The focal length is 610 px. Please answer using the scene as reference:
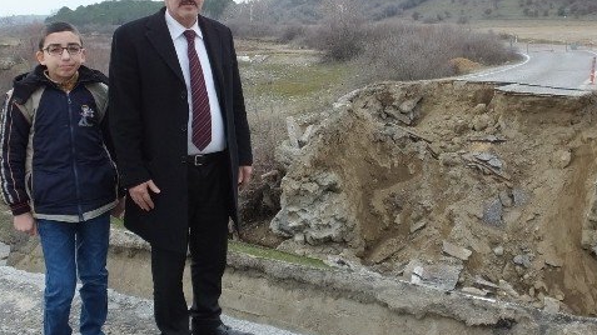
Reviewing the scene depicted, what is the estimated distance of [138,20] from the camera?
339 centimetres

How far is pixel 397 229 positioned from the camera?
8.87m

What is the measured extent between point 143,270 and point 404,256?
4.02 m

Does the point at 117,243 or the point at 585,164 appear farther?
the point at 585,164

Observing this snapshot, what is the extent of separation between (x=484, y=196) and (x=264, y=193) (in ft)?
12.5

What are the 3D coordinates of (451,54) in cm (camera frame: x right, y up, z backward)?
(658, 488, -2587)

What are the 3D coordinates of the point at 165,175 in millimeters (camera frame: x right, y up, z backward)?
(-718, -42, -3414)

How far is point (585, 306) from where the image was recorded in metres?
7.29

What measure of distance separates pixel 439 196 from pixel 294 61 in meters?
28.1

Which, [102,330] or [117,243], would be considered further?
[117,243]

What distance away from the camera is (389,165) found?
30.7 ft

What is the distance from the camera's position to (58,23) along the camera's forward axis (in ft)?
11.8

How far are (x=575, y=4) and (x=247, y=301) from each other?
82596 mm

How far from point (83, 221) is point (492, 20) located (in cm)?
7777

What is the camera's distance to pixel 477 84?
10.3 meters

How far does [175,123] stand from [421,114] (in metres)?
7.65

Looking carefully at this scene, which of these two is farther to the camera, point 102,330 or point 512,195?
point 512,195

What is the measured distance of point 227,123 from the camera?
3.56 meters

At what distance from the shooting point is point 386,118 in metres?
10.3

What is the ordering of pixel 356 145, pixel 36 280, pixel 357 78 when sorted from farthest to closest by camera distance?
1. pixel 357 78
2. pixel 356 145
3. pixel 36 280

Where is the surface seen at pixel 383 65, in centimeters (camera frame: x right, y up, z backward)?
(318, 381, -2264)

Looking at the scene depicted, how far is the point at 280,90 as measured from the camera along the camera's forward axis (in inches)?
1027

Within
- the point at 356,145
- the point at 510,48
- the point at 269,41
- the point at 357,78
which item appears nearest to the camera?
the point at 356,145
